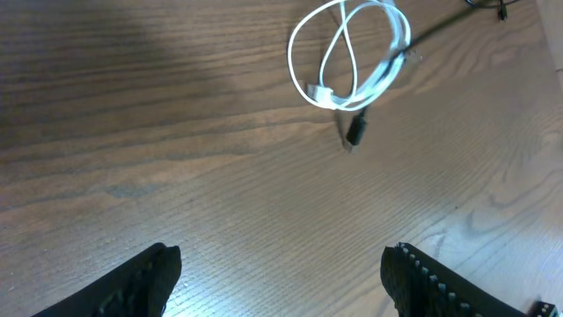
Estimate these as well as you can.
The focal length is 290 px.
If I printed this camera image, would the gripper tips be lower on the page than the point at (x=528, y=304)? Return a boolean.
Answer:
False
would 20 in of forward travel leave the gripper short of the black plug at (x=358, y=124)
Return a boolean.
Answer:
False
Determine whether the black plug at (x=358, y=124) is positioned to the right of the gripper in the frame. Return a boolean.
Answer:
True
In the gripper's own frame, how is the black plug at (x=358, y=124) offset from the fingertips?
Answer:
Right 3.1 in, down 1.1 in and forward 8.5 in
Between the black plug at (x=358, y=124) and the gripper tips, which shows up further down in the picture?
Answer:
The gripper tips
